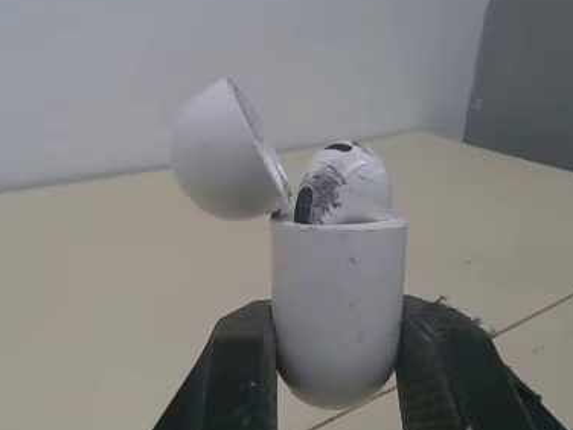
The lid measures 0.5 in across.
The lid lies at roughly 3.2 in from the camera.
The vector from the lid at column 232, row 174 to the earbud at column 343, row 189 has a length of 0.6 in.
Seen from the camera, the earbud at column 343, row 189 lies at a depth of 3.3 in.
